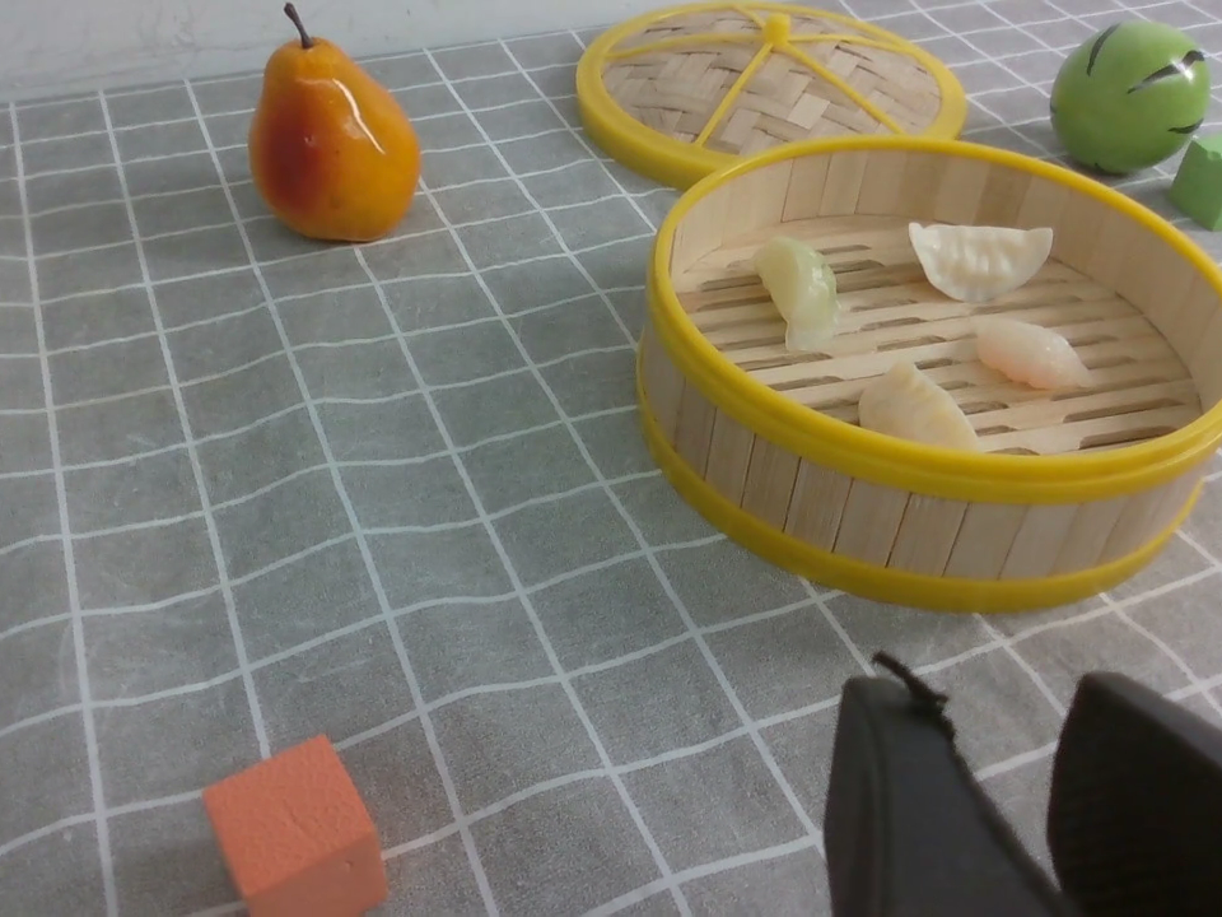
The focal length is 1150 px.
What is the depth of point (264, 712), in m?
0.358
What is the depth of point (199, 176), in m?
0.600
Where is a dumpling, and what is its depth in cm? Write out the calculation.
Position in the image: (979, 259)
Edge pixels: (919, 260), (1041, 266)
Apparent size = √((1041 - 919)² + (266 - 260)²) = 122 px
Real size ≈ 4.9 cm
Distance from the camera = focal length · real size / apparent size = 1150 · 4.9 / 122 = 46.2 cm
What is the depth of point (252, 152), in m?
0.528
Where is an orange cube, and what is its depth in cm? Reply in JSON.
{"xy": [295, 829], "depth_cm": 29.2}
